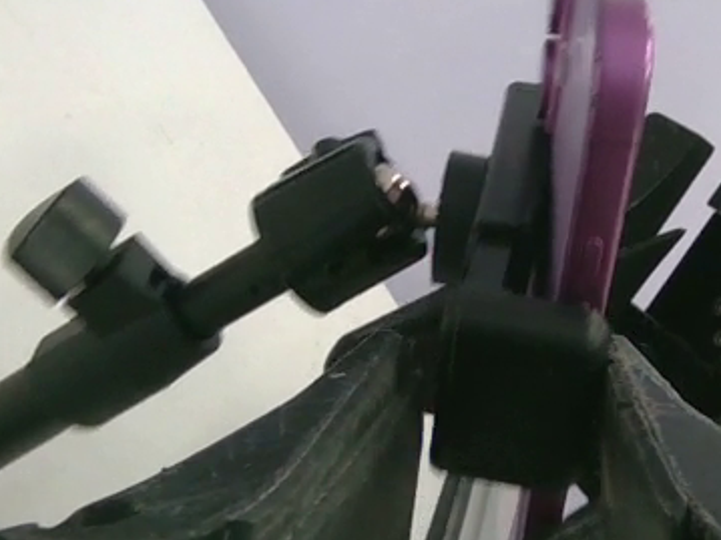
Q: how far away is the spot at pixel (462, 177) from the camera in this shot
Give it in millimetres. Answer in JSON.
A: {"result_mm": 171}
Q: For this image, determine the depth of the spot at pixel (531, 119). Give it in millimetres. Answer in JSON.
A: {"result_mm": 174}
Q: From this vantage point, how far off is the spot at pixel (491, 376)? Give it in millimetres. Answer in JSON.
A: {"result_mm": 130}
Q: I'd like the distance from the camera to the spot at pixel (205, 253). Give it in millimetres. Answer in JSON.
A: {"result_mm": 521}
